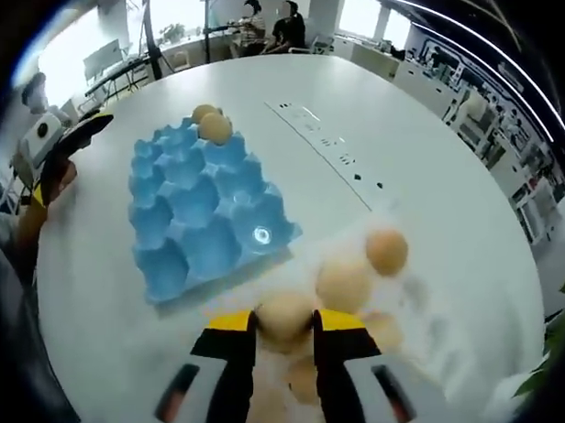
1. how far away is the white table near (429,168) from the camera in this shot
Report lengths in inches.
10.9
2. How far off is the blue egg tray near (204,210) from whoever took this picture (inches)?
6.4
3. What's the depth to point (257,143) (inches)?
10.1
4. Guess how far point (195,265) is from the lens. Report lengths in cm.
13.6
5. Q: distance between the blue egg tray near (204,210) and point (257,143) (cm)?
13.9
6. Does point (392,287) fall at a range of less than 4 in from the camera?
no
